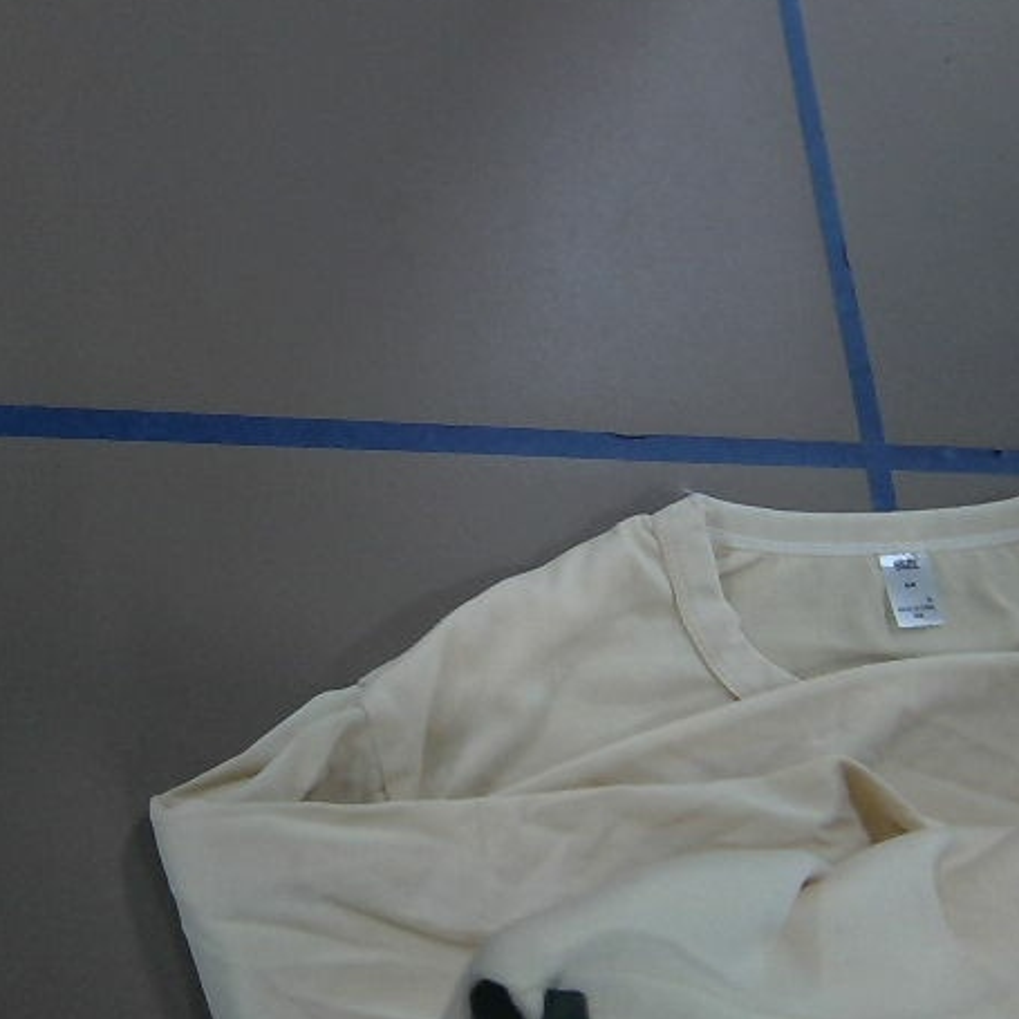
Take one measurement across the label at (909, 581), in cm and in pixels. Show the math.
Real size ≈ 2.6 cm
Edges: (904, 553), (919, 626)
Size in pixels = √((919 − 904)² + (626 − 553)²) = 75 px
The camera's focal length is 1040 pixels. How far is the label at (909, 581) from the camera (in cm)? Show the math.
Depth = focal length × real size ÷ size in pixels = 1040 × 2.6 ÷ 75 = 36.1 cm
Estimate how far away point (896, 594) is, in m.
0.362
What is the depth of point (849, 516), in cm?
36.8
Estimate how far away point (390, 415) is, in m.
0.347
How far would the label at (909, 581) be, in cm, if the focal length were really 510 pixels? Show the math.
Depth = focal length × real size ÷ size in pixels = 510 × 2.6 ÷ 75 = 17.7 cm
